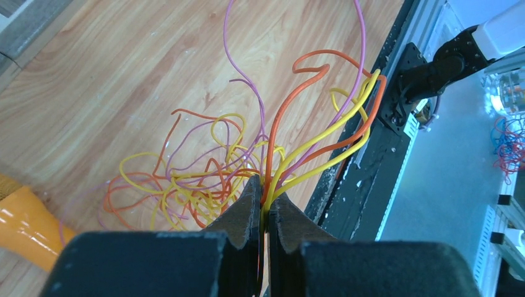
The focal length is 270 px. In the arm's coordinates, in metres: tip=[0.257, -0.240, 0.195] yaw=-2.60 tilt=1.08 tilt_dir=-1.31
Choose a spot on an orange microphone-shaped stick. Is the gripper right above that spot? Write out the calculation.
Orange microphone-shaped stick: pixel (30, 237)
Spot straight below the gripper: (191, 181)
Offset right in the picture ≈ -0.135 m
Offset up in the picture ≈ -0.046 m
Picture right, in the arm's axes = (cos(yaw), sin(yaw)) = (cos(-2.60), sin(-2.60)) = (-0.857, -0.516)
Picture up, in the arm's axes = (-sin(yaw), cos(yaw)) = (0.516, -0.857)
Move = offset right × picture right + offset up × picture up = -0.135 × (-0.857, -0.516) + (-0.046) × (0.516, -0.857) = (0.092, 0.109) m
New position = tip + move = (0.257, -0.240) + (0.092, 0.109) = (0.349, -0.131) m
Distance to move = √(0.092² + 0.109²) = 0.143 m
Lined up (within 0.02 m)? 0.143 ≥ 0.02, so no
